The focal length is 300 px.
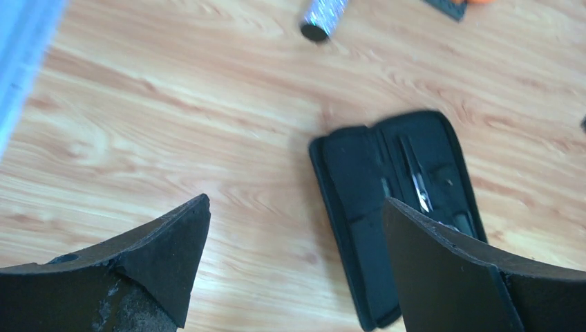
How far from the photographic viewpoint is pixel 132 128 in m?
0.33

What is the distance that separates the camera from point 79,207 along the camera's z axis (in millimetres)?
310

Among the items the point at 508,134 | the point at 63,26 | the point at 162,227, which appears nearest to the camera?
the point at 162,227

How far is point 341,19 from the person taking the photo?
0.40m

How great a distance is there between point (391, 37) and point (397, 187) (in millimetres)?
207

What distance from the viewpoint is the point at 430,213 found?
37.7cm

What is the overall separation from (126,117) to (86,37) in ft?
0.33

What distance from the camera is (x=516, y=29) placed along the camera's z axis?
0.46 metres

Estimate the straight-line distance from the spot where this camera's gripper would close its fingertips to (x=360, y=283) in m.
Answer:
0.21

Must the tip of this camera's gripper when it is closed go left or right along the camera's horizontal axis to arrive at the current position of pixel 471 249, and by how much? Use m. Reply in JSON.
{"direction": "right", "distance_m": 0.051}

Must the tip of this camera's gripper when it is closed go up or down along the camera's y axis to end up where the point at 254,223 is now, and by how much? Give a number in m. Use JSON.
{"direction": "down", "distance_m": 0.045}

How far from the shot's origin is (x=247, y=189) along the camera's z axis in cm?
34.7

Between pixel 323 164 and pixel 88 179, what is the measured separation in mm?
251

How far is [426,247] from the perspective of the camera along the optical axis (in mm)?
99

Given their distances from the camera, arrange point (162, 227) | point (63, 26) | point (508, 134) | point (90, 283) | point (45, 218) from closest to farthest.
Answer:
point (90, 283) → point (162, 227) → point (45, 218) → point (63, 26) → point (508, 134)

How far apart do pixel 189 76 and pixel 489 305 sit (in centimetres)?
35.8

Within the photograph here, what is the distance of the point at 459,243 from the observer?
89mm

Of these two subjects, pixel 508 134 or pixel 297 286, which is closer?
pixel 297 286

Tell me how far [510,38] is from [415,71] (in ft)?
0.59

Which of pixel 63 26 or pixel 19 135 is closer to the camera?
pixel 19 135

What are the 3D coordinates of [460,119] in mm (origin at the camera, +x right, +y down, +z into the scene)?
(227, -69, 416)

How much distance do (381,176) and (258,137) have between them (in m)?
0.16

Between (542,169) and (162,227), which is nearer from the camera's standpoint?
(162,227)

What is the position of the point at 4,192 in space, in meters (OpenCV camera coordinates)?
(-0.297, 0.024, 0.299)

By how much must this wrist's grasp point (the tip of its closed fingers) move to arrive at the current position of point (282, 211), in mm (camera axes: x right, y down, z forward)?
(-18, 33, 203)

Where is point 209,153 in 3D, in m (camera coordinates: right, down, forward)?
(-0.103, -0.017, 0.343)

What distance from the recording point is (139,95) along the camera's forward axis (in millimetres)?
335
